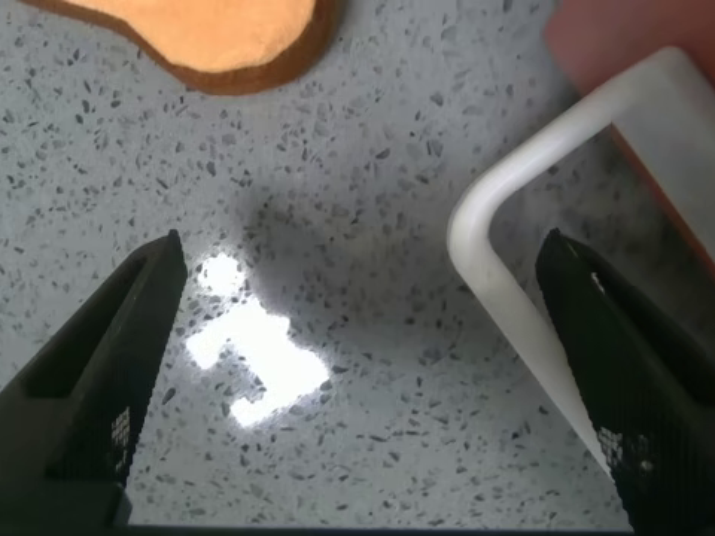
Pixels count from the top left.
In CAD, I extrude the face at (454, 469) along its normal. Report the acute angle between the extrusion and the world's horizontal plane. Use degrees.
90 deg
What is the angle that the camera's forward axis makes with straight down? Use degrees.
9 deg
